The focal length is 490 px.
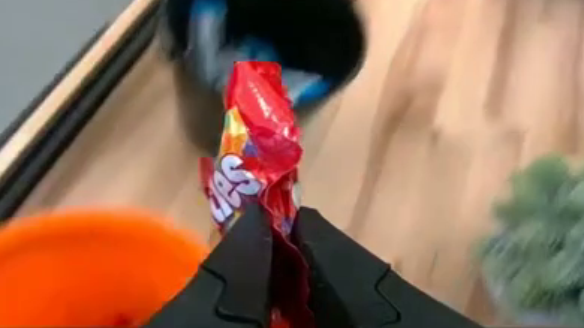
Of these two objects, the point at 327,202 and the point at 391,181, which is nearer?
the point at 327,202

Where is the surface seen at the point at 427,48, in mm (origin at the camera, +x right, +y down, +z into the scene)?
(142, -123, 530)

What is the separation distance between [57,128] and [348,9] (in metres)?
0.241

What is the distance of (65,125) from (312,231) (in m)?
0.329

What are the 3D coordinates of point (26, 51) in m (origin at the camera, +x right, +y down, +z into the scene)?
(-0.780, -0.329, 1.328)

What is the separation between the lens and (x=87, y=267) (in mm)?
238

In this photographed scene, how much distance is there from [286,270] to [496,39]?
0.548 meters

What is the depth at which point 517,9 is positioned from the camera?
601 mm

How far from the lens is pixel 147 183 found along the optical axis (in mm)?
374

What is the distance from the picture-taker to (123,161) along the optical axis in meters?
0.377

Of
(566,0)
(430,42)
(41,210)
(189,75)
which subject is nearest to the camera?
(189,75)

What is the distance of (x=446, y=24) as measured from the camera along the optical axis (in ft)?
1.826

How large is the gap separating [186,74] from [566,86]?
44.4 cm

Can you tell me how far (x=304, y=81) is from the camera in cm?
37.6

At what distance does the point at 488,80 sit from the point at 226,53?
0.955 ft

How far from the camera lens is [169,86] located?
0.421 m

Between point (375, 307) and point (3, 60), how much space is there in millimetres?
1523

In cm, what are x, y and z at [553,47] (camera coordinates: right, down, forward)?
(29.6, -13.5, 58.4)

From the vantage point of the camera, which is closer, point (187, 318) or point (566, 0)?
point (187, 318)

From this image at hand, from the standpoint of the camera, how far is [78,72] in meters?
0.389

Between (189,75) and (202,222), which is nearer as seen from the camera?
(189,75)

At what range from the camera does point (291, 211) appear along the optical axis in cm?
10.7

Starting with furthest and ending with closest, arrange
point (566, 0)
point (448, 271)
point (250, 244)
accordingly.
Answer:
point (566, 0) → point (448, 271) → point (250, 244)
